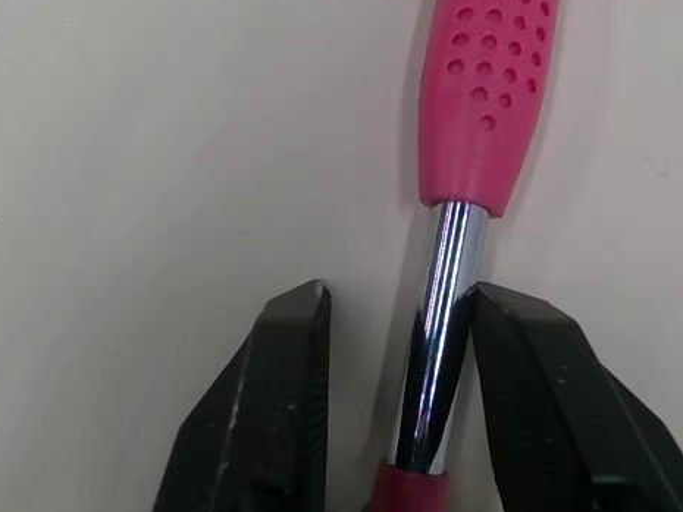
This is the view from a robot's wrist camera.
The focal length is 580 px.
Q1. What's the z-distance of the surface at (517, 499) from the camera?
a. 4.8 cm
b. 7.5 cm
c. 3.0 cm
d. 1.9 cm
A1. b

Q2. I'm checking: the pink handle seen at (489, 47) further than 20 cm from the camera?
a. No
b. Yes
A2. a

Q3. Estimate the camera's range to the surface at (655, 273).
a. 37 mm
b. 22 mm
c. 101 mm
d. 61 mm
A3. c

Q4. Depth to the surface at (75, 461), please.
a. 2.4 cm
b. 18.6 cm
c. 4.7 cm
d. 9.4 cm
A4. d

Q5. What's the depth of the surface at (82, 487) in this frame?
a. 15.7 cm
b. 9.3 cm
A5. b

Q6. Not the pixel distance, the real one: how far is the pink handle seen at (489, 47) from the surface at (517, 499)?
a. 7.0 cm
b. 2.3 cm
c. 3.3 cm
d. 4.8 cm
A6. a

